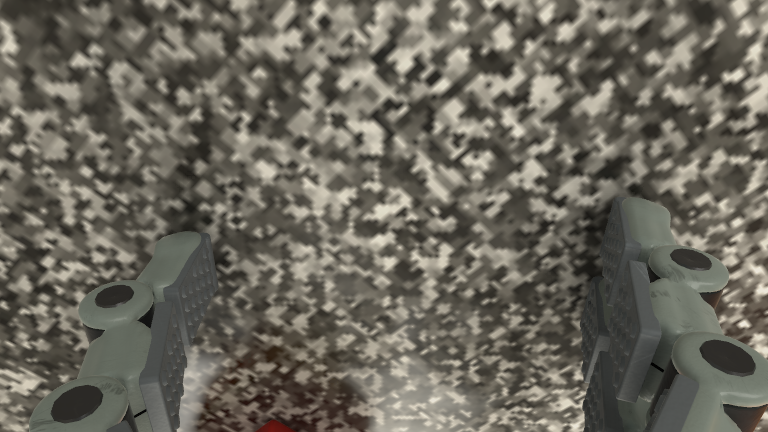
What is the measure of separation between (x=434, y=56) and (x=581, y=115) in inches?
1.54

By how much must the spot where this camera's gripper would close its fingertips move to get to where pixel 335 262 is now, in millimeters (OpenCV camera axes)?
(-16, 1, 0)

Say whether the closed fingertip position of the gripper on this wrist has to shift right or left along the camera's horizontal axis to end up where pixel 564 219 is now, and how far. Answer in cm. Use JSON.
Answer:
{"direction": "right", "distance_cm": 4.7}

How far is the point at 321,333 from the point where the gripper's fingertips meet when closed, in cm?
3.6

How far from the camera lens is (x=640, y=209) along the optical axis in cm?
12.6

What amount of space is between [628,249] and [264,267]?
0.312 feet

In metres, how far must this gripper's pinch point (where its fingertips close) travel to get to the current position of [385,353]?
0.038

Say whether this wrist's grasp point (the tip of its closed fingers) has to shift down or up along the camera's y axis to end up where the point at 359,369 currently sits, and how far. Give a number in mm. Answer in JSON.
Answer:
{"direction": "down", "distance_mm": 38}

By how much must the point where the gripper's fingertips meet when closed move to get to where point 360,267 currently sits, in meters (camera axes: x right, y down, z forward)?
(-0.009, 0.002, 0.001)

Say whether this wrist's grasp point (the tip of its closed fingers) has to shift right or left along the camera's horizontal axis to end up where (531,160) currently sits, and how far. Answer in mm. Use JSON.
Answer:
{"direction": "right", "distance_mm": 35}

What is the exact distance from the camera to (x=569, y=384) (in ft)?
0.572

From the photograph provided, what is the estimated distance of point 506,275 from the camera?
0.489 ft

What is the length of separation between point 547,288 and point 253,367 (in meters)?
0.097

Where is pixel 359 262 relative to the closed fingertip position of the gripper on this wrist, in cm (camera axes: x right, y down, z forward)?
(-1.0, 0.1, 0.1)

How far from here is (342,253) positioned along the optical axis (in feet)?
0.473

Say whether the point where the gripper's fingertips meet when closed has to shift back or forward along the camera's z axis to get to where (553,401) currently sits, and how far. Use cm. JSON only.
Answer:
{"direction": "forward", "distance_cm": 3.4}

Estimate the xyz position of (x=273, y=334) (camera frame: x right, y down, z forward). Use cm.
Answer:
(-3.5, 3.7, 16.0)

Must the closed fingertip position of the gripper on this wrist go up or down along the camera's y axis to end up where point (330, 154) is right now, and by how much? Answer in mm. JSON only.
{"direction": "up", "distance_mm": 28}

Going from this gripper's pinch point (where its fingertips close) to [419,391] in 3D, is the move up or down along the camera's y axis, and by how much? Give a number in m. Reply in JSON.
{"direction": "down", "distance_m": 0.048}

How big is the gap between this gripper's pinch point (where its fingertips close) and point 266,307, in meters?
0.042
